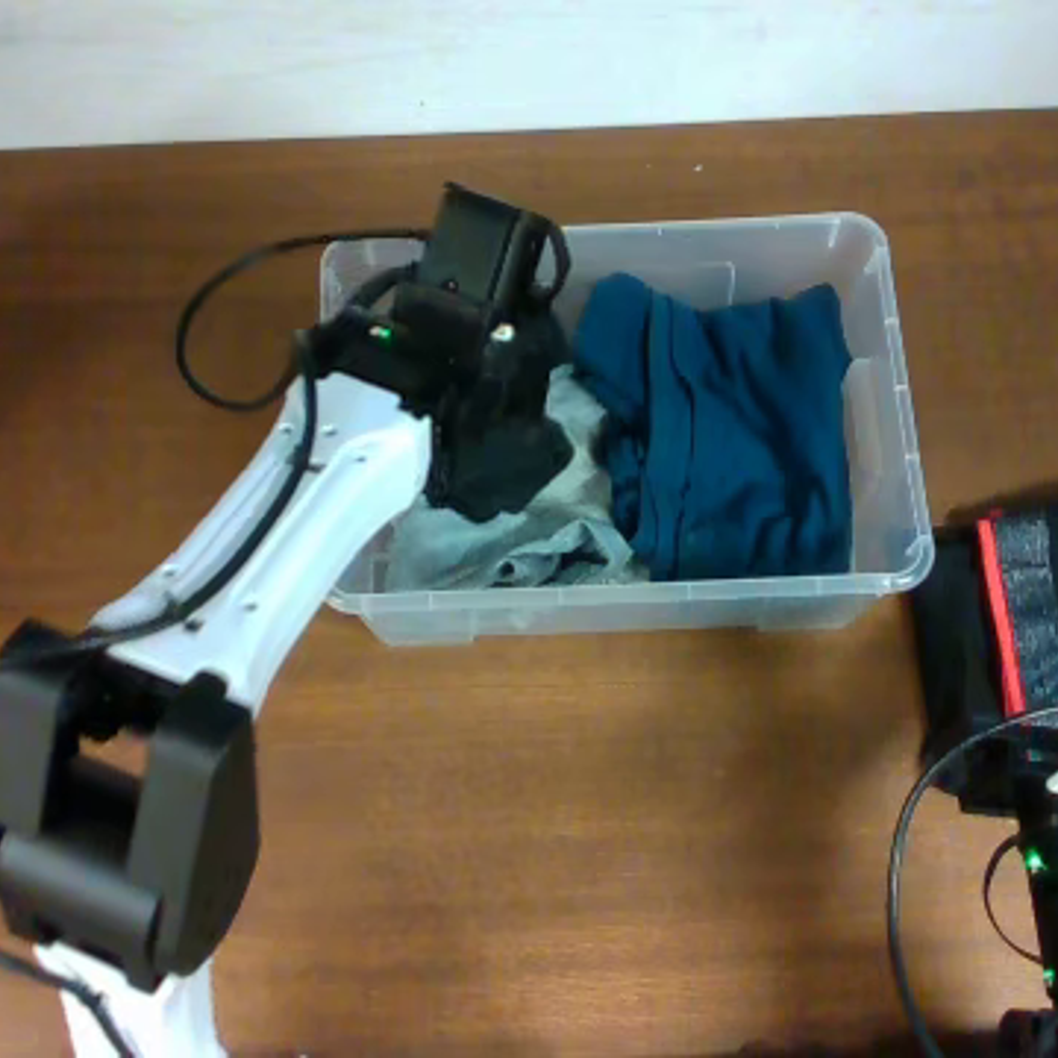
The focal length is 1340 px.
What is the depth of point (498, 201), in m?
0.646
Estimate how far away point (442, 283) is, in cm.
65.5
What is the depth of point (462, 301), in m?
0.654
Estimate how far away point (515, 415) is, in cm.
78.8
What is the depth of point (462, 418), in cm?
61.5
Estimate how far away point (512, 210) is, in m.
0.650
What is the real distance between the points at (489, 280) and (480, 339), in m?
0.029
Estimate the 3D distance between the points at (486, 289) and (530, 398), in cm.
13.7
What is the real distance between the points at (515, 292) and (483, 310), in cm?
3.3
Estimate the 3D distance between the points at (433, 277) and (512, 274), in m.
0.042
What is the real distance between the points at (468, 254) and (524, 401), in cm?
15.0
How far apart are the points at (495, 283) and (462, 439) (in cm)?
9.0
